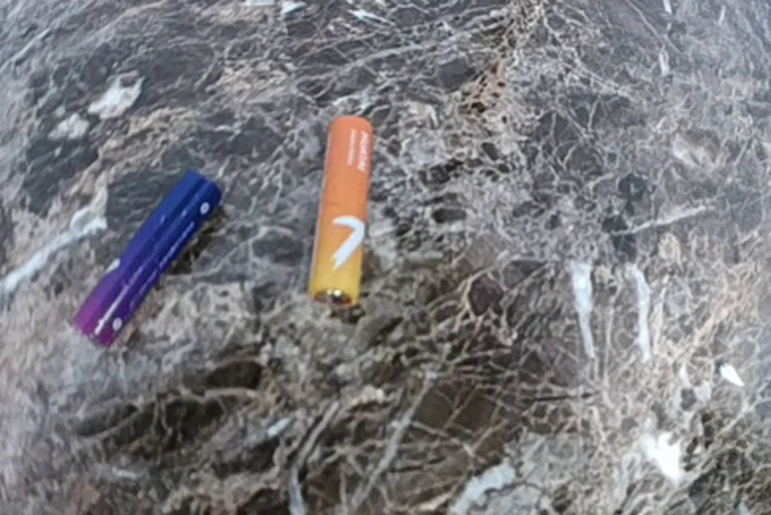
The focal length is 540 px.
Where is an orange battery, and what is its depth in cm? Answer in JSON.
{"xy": [342, 211], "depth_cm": 11.3}
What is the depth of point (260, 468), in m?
0.104
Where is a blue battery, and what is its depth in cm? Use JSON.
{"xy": [148, 255], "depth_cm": 10.9}
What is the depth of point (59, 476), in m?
0.103
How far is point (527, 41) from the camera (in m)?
0.141
